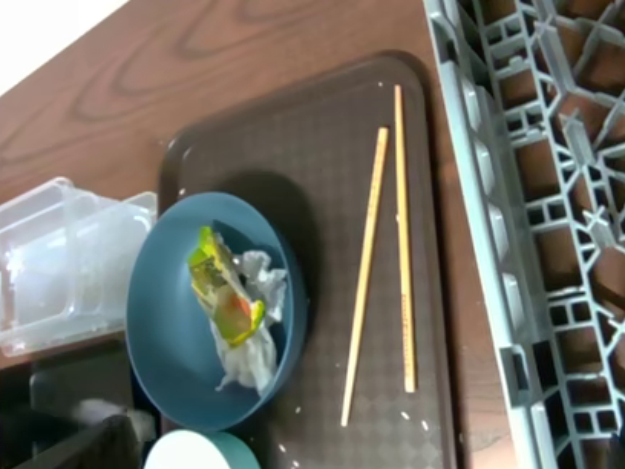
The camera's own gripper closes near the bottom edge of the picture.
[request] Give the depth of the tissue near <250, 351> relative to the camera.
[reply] approximately 16.0 in
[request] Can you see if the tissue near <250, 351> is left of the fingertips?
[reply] yes
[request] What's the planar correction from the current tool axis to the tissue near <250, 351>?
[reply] left by 3.8 in / down by 6.1 in
